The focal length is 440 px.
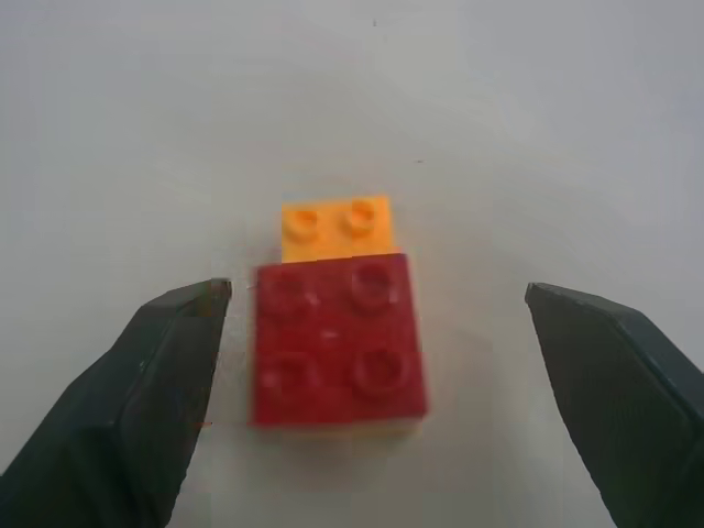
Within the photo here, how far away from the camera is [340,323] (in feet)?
0.288

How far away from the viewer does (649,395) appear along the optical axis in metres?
0.062

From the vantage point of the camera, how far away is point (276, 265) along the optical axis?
0.309ft

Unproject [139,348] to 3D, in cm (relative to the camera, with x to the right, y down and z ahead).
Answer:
(-3.2, 1.3, 6.5)

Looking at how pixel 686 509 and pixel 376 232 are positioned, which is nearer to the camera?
pixel 686 509

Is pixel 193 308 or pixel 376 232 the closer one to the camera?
pixel 193 308

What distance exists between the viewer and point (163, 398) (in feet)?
0.216

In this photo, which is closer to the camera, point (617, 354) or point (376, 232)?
point (617, 354)

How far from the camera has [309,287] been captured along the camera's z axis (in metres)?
0.092

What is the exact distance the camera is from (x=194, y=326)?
7.7 cm

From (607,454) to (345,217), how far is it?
0.071 m

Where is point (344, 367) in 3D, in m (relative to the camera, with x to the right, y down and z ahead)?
(-0.001, 0.020, 0.084)

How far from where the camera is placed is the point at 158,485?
6.6 cm

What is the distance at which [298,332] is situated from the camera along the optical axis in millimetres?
88

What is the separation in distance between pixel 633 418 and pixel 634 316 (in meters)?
0.017

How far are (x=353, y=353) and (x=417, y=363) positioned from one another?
0.012m

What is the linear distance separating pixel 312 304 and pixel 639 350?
5.8 cm

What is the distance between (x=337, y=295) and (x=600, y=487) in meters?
0.057

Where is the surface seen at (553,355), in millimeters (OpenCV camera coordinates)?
(41, 18, 88)

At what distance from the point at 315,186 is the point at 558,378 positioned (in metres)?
0.086

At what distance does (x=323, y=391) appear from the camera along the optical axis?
83 millimetres
